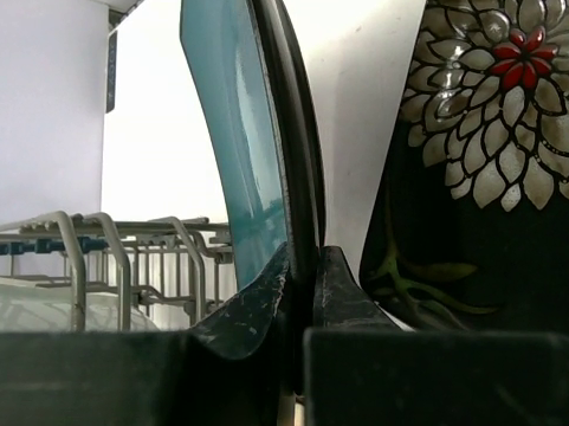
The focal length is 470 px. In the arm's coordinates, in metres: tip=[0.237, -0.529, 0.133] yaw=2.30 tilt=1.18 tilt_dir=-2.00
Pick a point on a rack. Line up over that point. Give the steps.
Rack: pixel (153, 263)
Going straight down, the gripper lands at: (475, 257)
Offset right in the picture ~ -0.317 m
Offset up in the picture ~ -0.005 m
Picture right, in the arm's axes = (cos(yaw), sin(yaw)) = (cos(2.30), sin(2.30)) = (-0.666, 0.746)
Picture up, in the arm's axes = (-sin(yaw), cos(yaw)) = (-0.746, -0.666)
Move = offset right * picture right + offset up * picture up = -0.317 * (-0.666, 0.746) + (-0.005) * (-0.746, -0.666) = (0.215, -0.233) m
New position = tip + move = (0.237, -0.529) + (0.215, -0.233) = (0.452, -0.762) m
Distance to move = sqrt(0.215**2 + (-0.233)**2) = 0.317 m
Lined up before moving (within 0.02 m)? 0.317 >= 0.02, so no
